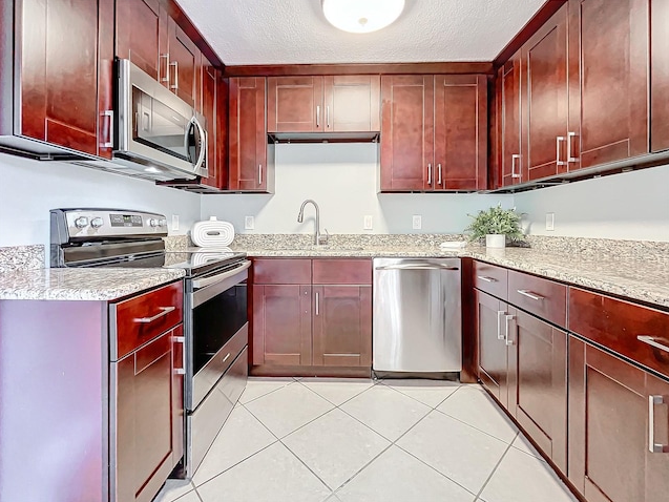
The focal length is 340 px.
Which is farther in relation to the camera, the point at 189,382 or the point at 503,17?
the point at 503,17

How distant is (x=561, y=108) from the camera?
1761mm

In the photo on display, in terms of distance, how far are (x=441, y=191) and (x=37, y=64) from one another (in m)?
2.40

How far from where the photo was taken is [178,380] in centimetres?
133

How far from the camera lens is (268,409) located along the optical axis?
76.9 inches

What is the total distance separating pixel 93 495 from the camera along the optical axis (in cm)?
98

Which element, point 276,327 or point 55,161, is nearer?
point 55,161

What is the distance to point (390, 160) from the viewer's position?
2.50m

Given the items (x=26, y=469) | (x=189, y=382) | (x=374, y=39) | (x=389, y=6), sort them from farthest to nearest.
(x=374, y=39) > (x=389, y=6) > (x=189, y=382) > (x=26, y=469)

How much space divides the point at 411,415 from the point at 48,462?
156 cm

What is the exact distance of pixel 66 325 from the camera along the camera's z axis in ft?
3.25

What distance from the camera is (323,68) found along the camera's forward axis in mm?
2451

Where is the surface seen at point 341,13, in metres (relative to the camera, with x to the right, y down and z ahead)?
(0.04, -1.17, 1.69)

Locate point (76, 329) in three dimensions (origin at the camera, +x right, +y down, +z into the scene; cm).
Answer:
(-74, 22, 98)

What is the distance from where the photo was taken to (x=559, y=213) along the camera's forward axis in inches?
88.0

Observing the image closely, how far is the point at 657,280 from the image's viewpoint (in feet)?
3.71

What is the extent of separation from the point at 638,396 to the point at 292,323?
176 cm

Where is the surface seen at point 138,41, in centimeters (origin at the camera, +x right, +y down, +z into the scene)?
(-87, -93, 153)

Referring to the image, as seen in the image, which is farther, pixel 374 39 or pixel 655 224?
pixel 374 39

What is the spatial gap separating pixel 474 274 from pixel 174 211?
82.9 inches

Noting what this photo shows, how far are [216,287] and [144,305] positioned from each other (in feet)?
1.82

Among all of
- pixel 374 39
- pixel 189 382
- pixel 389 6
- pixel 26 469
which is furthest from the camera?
pixel 374 39

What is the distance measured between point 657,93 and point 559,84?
2.02ft
